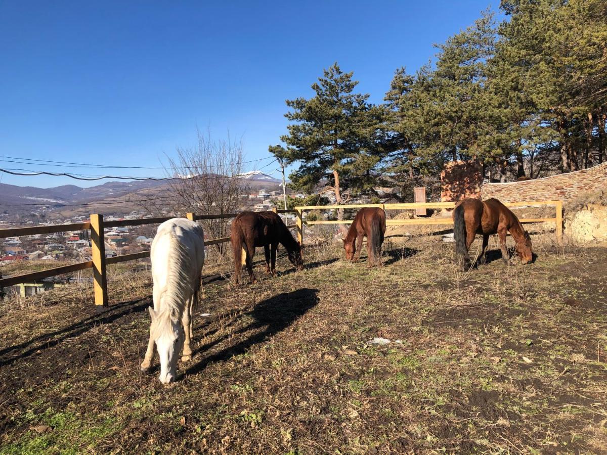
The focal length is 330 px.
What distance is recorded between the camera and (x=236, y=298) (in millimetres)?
5562

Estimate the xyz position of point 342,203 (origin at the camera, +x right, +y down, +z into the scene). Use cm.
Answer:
(251, -152, 2114)

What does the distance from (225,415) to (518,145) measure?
17.9 meters

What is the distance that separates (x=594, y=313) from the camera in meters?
4.01

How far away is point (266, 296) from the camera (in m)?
5.61

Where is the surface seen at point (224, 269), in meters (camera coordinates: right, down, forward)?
(-1.98, 1.05, 8.22)

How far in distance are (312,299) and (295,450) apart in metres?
3.27

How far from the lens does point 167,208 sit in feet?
43.9

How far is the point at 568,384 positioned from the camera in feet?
8.52

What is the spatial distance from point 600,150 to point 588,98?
18.4 feet

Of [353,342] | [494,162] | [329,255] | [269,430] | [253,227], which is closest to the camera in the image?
[269,430]

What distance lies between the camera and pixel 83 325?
4.50m

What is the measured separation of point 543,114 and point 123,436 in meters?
18.8

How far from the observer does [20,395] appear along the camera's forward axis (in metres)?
2.83

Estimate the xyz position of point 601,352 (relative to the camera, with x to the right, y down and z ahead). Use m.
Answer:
(2.78, 1.17, 3.04)

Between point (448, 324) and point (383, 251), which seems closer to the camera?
point (448, 324)

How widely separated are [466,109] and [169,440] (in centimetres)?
1854

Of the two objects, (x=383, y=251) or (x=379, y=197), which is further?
(x=379, y=197)

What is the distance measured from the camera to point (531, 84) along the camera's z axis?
1417 centimetres

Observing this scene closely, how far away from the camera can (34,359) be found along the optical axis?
352 centimetres

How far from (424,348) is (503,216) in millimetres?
4659

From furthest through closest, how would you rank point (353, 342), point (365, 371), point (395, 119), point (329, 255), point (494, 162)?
point (395, 119), point (494, 162), point (329, 255), point (353, 342), point (365, 371)

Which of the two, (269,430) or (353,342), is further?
(353,342)
